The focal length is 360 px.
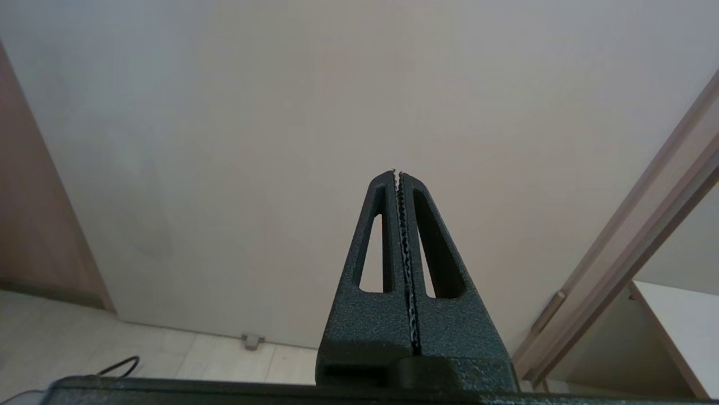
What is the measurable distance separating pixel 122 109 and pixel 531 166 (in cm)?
60.3

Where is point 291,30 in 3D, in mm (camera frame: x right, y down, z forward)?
(-84, -216, 440)

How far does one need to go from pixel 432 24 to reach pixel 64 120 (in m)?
0.558

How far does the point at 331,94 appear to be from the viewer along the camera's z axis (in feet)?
1.586

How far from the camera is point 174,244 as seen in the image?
685 mm

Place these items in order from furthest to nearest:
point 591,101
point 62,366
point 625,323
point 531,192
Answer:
point 62,366
point 625,323
point 531,192
point 591,101

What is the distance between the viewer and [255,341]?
0.833 m

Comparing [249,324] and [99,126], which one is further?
[249,324]

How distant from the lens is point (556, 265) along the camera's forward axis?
2.050 feet

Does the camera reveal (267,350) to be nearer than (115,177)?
No

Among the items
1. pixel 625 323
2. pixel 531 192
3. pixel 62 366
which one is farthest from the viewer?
pixel 62 366

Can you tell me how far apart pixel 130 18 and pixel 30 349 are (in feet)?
2.528

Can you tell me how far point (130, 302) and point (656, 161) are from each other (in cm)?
102.2

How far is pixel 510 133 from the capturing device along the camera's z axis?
1.607 ft

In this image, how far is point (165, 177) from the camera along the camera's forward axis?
1.943 feet

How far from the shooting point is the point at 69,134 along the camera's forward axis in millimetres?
562

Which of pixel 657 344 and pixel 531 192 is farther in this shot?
pixel 657 344

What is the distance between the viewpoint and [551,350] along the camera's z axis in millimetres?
748

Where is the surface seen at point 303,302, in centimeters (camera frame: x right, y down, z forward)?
(-11.9, 20.2, 75.7)

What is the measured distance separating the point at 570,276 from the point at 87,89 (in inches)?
32.71

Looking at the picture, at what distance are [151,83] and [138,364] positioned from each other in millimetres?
615

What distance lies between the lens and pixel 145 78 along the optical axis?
495 mm

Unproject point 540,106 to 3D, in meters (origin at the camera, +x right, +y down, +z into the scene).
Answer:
(0.234, -0.129, 0.463)
